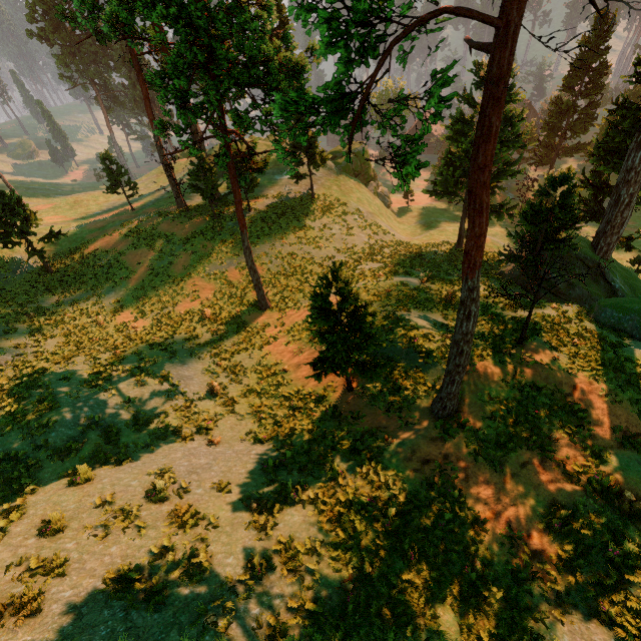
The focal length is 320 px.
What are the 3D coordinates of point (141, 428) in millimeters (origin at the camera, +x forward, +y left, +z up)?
(13164, 7343, -4422)

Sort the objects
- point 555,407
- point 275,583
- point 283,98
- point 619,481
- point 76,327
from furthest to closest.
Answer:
1. point 76,327
2. point 555,407
3. point 619,481
4. point 275,583
5. point 283,98

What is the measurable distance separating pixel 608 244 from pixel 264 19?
26.8m

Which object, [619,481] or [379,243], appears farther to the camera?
[379,243]

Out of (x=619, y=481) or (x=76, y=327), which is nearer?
(x=619, y=481)

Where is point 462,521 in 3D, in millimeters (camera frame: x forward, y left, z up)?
(8922, -3945, -5590)

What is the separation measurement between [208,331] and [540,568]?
770 inches

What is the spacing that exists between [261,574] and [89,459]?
304 inches

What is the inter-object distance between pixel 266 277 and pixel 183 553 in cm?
2082

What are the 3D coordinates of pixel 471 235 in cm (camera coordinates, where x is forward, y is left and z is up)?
(734, -345, 194)

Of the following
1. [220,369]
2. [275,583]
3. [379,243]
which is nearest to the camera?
[275,583]

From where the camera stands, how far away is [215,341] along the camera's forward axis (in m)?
20.5

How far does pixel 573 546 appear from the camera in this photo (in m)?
8.27

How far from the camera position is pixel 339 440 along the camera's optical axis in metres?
11.9

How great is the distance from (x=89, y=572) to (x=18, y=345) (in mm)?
17085

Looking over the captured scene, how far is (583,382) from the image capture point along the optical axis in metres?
12.2

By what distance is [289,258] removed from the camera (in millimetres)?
27734

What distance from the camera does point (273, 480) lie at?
408 inches

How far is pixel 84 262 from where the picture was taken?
1152 inches

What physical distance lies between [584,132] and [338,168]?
129ft

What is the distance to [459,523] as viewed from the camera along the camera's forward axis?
8.84 m

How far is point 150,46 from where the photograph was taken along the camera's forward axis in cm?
2975

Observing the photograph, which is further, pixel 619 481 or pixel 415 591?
pixel 619 481
